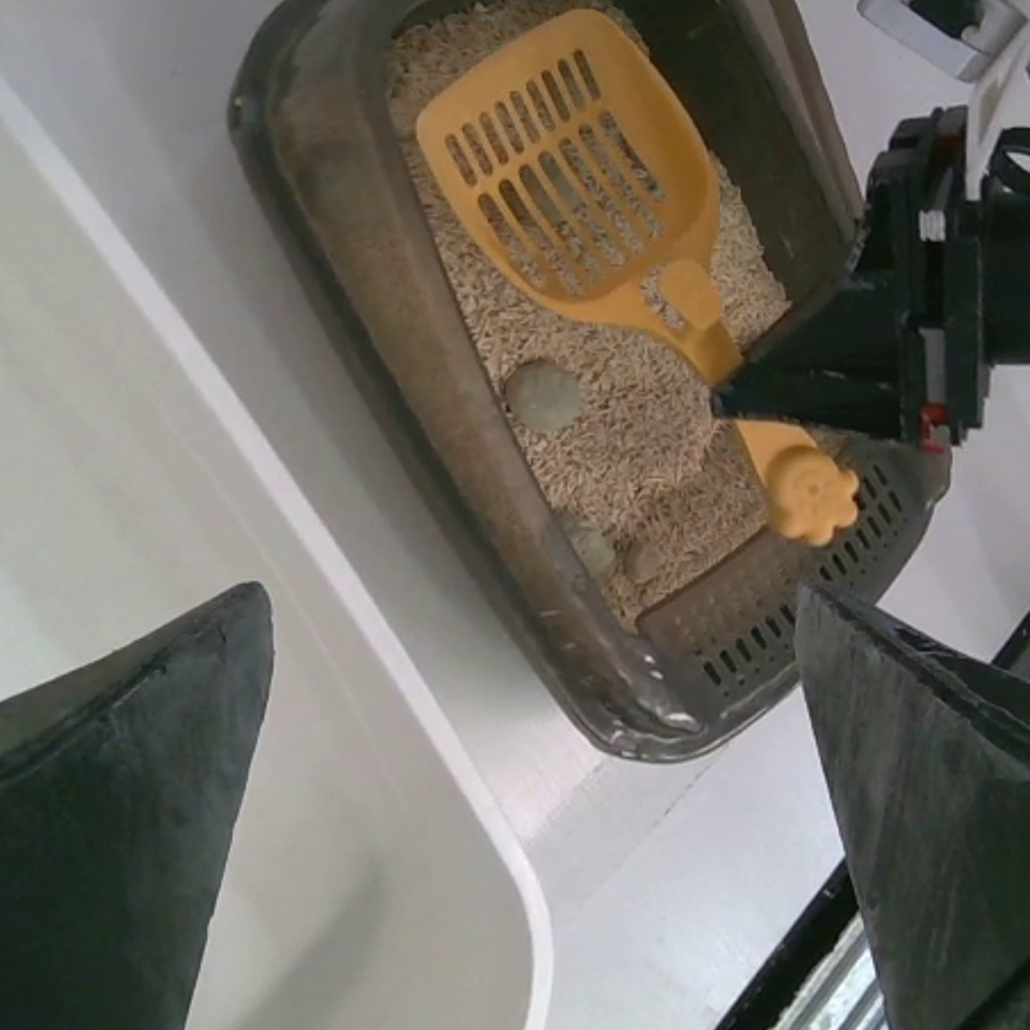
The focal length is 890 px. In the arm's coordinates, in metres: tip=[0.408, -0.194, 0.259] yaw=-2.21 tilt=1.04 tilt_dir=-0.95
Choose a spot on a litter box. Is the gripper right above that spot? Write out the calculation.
Litter box: pixel (661, 691)
Going straight down, the gripper lands at: (310, 589)
Gap right in the image ≈ 0.142 m
Gap up in the image ≈ -0.043 m
Image right, in the arm's axes = (cos(yaw), sin(yaw)) = (cos(-2.21), sin(-2.21)) = (-0.597, -0.803)
Image up, in the arm's axes = (-sin(yaw), cos(yaw)) = (0.803, -0.597)
Move = gap right × image right + gap up × image up = 0.142 × (-0.597, -0.803) + (-0.043) × (0.803, -0.597) = (-0.119, -0.088) m
New position = tip + move = (0.408, -0.194) + (-0.119, -0.088) = (0.289, -0.282) m
Length of the move = √((-0.119)² + (-0.088)²) = 0.148 m
Lined up (within 0.02 m)? 0.148 ≥ 0.02, so no
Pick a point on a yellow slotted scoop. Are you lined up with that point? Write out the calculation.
Yellow slotted scoop: pixel (566, 151)
Going straight down, the gripper lands at: (310, 589)
Gap right in the image ≈ 0.104 m
Gap up in the image ≈ 0.178 m
Image right, in the arm's axes = (cos(yaw), sin(yaw)) = (cos(-2.21), sin(-2.21)) = (-0.597, -0.803)
Image up, in the arm's axes = (-sin(yaw), cos(yaw)) = (0.803, -0.597)
Move = gap right × image right + gap up × image up = 0.104 × (-0.597, -0.803) + 0.178 × (0.803, -0.597) = (0.081, -0.190) m
New position = tip + move = (0.408, -0.194) + (0.081, -0.190) = (0.489, -0.384) m
Length of the move = √(0.081² + (-0.190)²) = 0.207 m
Lined up (within 0.02 m)? 0.207 ≥ 0.02, so no
